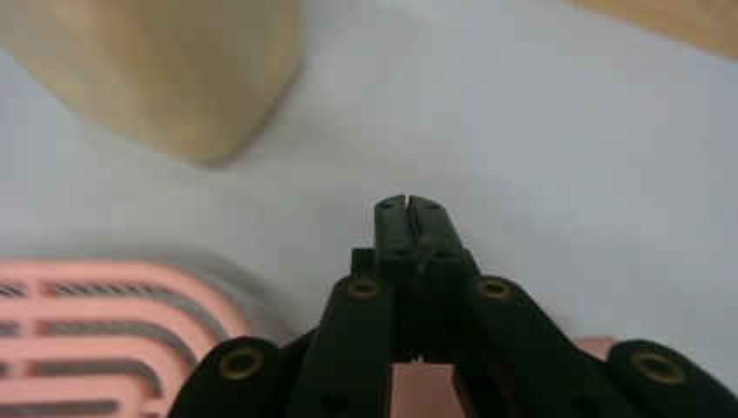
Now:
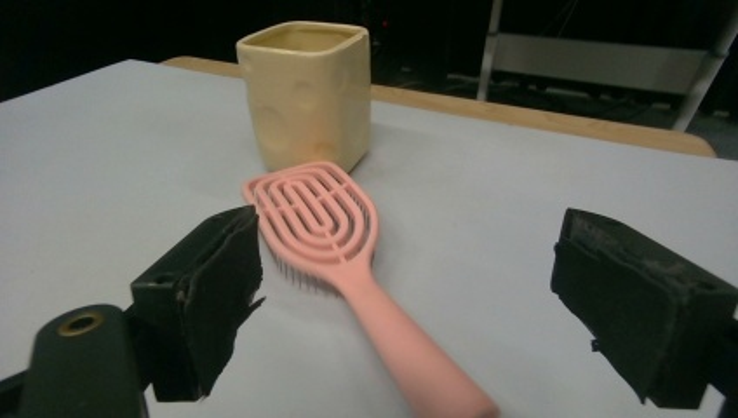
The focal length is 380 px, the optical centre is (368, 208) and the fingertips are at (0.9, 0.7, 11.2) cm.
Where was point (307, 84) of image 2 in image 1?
out of view
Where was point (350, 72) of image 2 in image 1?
out of view
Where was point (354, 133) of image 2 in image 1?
[255, 41]
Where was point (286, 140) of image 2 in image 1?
[76, 76]
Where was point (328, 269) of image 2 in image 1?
out of view
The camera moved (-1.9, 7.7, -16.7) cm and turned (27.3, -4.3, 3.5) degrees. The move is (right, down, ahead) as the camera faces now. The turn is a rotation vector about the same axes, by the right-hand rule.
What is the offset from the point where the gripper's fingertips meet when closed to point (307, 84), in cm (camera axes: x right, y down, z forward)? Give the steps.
Match in image 1: out of view, so can't triangulate
Depth by eye ≈ 26.2 cm
Right of the camera = (x - centre x) × depth / focal length = (307 - 368) × 26.2 / 380 = -4.2 cm
Down from the camera = (y - centre y) × depth / focal length = (84 - 208) × 26.2 / 380 = -8.5 cm
From the fingertips = (right, down, depth) - fingertips = (-4.2, -8.5, 26.2) - (0.9, 0.7, 11.2) = (-5.1, -9.2, 15.0) cm
Would the fingertips close on that exact spot? no
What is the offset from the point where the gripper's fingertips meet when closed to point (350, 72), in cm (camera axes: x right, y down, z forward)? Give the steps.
Match in image 1: out of view, so can't triangulate
Depth by eye ≈ 28.0 cm
Right of the camera = (x - centre x) × depth / focal length = (350 - 368) × 28.0 / 380 = -1.3 cm
Down from the camera = (y - centre y) × depth / focal length = (72 - 208) × 28.0 / 380 = -10.0 cm
From the fingertips = (right, down, depth) - fingertips = (-1.3, -10.0, 28.0) - (0.9, 0.7, 11.2) = (-2.2, -10.7, 16.8) cm
Would the fingertips close on that exact spot? no
